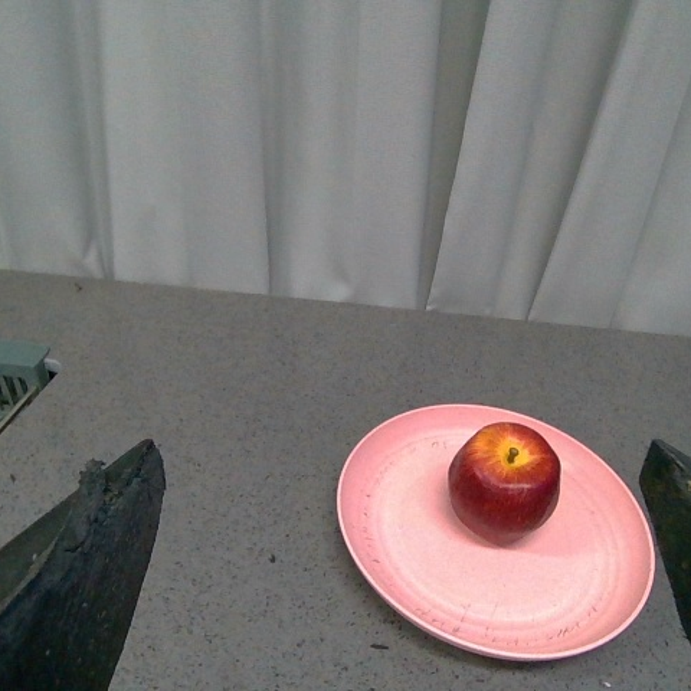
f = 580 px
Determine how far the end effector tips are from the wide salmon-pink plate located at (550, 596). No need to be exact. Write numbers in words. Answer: three hundred forty-nine millimetres
